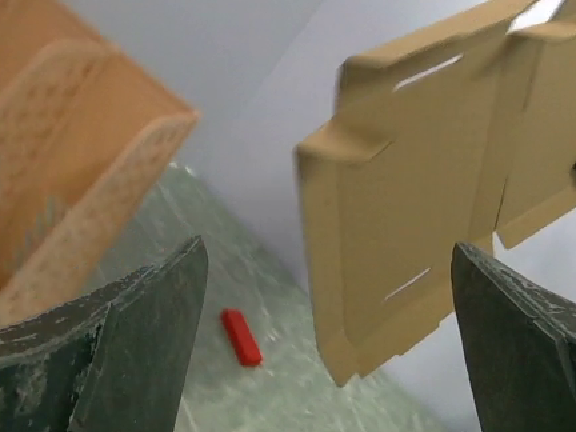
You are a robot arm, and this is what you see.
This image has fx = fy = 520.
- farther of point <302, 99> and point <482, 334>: point <302, 99>
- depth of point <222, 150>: 106.1 centimeters
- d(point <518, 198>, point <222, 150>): 72.6 centimeters
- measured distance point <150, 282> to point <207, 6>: 75.0 centimeters
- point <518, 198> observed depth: 42.2 centimeters
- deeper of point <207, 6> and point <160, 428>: point <207, 6>
